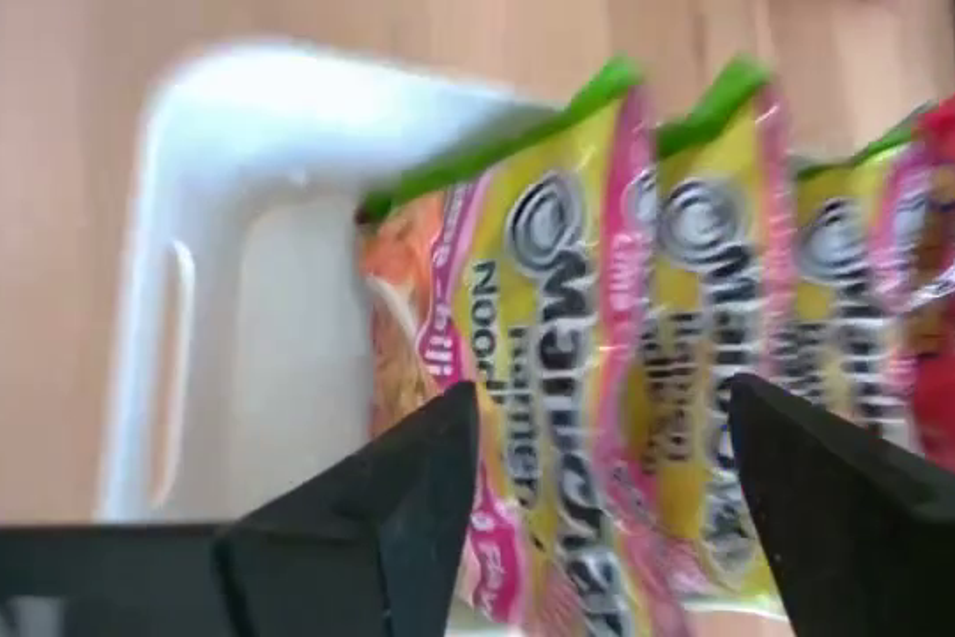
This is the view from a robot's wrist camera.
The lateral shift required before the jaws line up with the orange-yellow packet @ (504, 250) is 1.9 centimeters to the left.
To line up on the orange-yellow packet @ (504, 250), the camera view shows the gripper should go up.
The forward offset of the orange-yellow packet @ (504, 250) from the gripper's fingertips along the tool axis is 3.5 centimeters.
